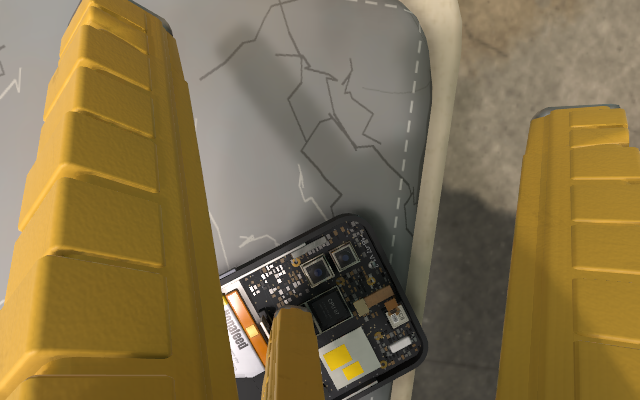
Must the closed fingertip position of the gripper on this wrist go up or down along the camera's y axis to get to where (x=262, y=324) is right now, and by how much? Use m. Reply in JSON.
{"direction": "down", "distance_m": 0.056}

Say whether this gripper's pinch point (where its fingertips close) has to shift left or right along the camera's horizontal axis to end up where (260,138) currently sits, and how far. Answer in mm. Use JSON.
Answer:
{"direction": "left", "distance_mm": 29}

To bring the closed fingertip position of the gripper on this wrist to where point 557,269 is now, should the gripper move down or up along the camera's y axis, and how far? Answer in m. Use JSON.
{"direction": "down", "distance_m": 0.018}

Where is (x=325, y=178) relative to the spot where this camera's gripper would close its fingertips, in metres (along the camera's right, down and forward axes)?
(-0.001, -0.003, 0.047)

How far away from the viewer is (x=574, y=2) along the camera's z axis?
2.035ft

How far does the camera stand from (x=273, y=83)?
0.579ft

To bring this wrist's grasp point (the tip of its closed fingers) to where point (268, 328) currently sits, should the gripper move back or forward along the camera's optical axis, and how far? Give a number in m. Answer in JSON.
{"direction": "forward", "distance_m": 0.038}

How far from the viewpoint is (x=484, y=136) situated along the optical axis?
0.628m

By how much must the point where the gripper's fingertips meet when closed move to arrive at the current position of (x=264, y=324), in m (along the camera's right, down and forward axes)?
(-0.026, 0.056, 0.034)

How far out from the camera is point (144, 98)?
0.077m

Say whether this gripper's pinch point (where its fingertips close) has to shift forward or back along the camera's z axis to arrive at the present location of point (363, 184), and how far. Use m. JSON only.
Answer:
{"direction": "forward", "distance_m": 0.049}

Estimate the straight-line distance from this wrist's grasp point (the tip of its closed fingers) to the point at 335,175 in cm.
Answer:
4.8

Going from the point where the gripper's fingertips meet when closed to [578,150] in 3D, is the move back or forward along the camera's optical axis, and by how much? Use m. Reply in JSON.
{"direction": "back", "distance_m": 0.038}

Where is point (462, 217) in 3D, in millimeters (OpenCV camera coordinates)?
(214, 26, 638)

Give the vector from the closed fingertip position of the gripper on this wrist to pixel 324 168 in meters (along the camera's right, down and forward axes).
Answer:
(-0.002, -0.007, 0.047)

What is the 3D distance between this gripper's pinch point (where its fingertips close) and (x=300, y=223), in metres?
0.053

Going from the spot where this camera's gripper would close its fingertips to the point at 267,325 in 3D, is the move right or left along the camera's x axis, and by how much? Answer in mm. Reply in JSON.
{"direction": "left", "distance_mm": 25}
